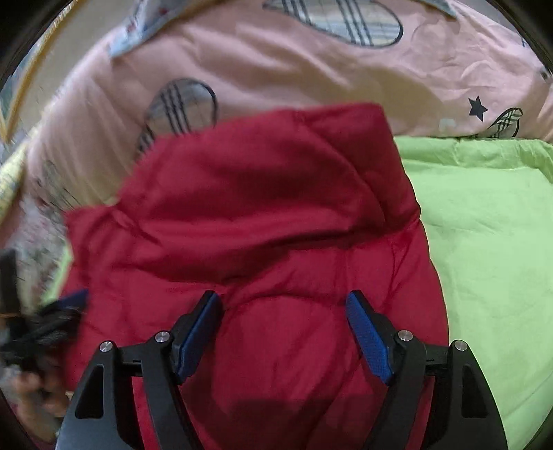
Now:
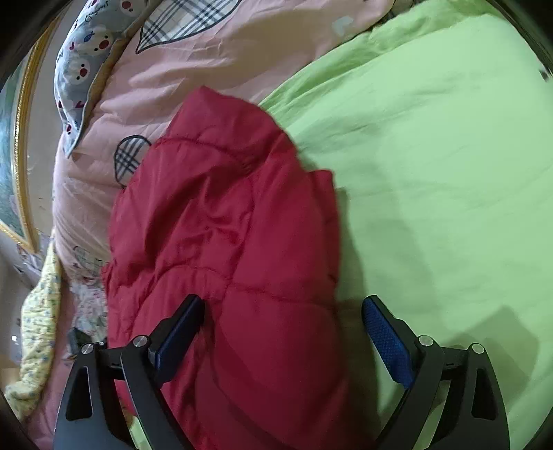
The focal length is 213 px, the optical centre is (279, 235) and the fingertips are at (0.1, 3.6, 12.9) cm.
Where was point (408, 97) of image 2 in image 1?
[471, 219]
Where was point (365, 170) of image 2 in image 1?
[436, 264]
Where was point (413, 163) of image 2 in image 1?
[466, 274]
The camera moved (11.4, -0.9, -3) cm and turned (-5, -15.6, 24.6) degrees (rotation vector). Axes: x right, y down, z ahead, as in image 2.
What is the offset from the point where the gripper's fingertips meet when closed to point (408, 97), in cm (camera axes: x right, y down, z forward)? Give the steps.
In image 1: (471, 219)
Lens distortion: too large to triangulate
Estimated depth: about 13.0 cm
Right of the camera: about 11.1 cm
Down from the camera: about -12.0 cm
Offset = (right, down, depth) - fingertips = (11.1, -12.0, 13.0) - (0.1, 3.6, 12.9) = (11.0, -15.6, 0.1) cm
Would closing now pinch that exact spot? no
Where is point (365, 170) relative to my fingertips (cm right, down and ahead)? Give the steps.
In image 1: (436, 264)
Lens distortion: too large to triangulate
Estimated depth: about 14.3 cm
Right of the camera: about 6.3 cm
Down from the camera: about -4.8 cm
Offset = (right, down, depth) - fingertips = (6.3, -4.8, 14.3) - (0.1, 3.6, 12.9) = (6.2, -8.4, 1.4) cm
Would closing now pinch that exact spot? no
